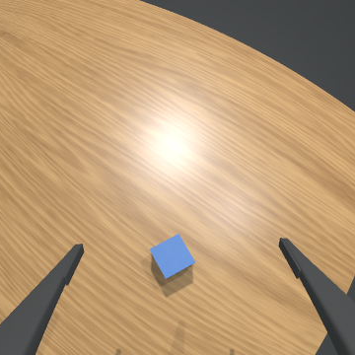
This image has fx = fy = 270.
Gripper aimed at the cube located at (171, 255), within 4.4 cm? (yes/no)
No.
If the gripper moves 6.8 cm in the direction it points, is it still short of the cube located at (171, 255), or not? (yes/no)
Yes.
